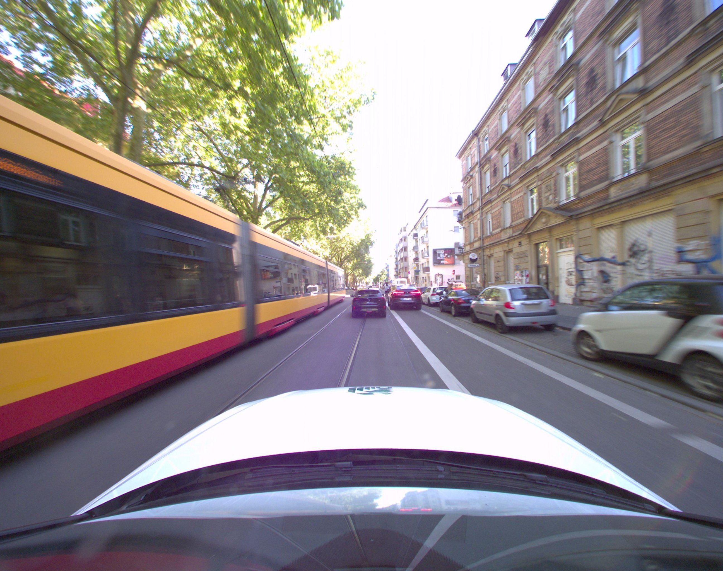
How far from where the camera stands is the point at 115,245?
5643mm

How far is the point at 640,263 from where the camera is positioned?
10.7 m

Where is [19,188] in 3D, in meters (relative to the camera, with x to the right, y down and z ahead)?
(-3.06, -0.83, 2.38)

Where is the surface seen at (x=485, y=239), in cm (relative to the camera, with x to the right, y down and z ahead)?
(1069, -395, 2434)

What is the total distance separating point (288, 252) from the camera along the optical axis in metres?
9.80

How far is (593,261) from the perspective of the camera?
12612 millimetres

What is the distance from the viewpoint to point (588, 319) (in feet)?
17.1

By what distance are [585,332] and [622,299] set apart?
1011 mm

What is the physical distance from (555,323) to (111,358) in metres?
9.99

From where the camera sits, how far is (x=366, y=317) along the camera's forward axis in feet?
43.3

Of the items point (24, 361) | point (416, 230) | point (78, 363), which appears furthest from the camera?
point (416, 230)

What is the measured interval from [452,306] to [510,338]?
18.5 feet

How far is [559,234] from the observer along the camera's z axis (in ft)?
48.6

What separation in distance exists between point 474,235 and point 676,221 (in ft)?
57.4

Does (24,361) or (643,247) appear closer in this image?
(24,361)

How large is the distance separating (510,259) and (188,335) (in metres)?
21.5

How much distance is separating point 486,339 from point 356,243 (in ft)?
134

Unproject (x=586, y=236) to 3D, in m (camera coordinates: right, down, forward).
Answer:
(10.53, -2.23, 12.95)

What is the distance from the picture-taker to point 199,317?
4626mm

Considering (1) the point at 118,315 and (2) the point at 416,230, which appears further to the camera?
(2) the point at 416,230

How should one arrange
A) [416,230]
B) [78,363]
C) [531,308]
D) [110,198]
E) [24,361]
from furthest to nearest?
[416,230] > [531,308] > [110,198] > [78,363] > [24,361]

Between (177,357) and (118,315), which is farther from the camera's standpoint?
(177,357)

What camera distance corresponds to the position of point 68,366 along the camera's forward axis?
2682 mm
